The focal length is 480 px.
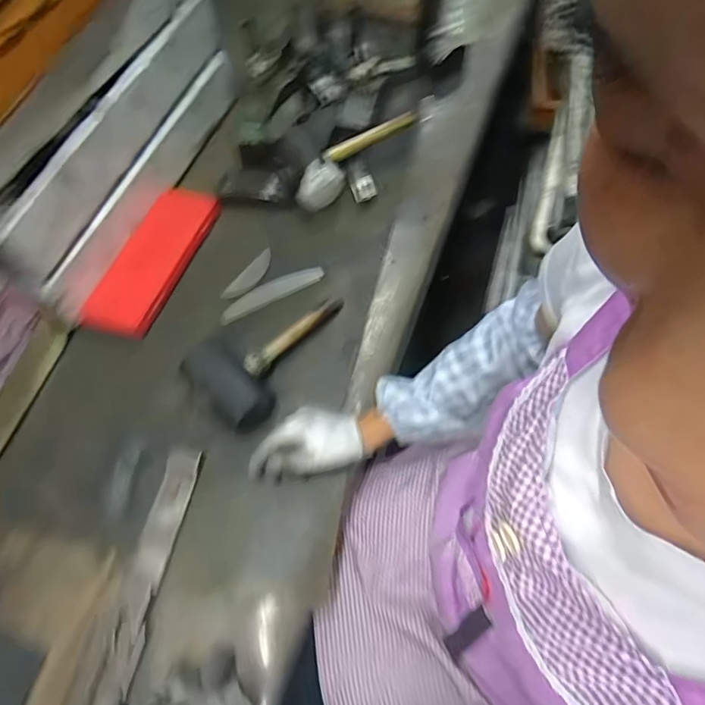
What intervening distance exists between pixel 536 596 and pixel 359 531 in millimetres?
373

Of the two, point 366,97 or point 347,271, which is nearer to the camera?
point 347,271

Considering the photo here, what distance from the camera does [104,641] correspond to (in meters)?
0.508

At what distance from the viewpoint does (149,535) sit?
0.551 m

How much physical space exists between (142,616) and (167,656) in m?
0.049

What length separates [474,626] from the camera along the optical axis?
18.89 inches

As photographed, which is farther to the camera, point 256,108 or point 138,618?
point 256,108

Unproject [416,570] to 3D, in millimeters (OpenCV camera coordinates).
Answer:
(79, 269, 594)

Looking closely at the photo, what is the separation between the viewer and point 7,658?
52.8 centimetres

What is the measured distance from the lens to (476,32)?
1172 millimetres

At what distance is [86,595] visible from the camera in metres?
0.532

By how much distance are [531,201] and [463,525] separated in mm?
1109

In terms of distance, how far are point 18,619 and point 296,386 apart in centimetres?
40.7

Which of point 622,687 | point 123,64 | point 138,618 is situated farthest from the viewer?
point 123,64

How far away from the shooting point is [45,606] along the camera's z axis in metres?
0.539

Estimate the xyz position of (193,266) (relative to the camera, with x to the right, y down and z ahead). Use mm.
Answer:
(-247, -134, 749)

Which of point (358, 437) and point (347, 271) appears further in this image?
point (347, 271)

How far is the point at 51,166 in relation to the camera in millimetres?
636

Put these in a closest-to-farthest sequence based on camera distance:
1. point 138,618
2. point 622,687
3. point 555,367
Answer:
point 622,687
point 555,367
point 138,618

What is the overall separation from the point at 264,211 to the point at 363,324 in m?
0.269

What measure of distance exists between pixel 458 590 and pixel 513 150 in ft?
4.187

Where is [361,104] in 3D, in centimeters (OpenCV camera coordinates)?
(1.7, -43.6, 84.8)

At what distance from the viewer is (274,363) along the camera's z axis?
0.660 meters
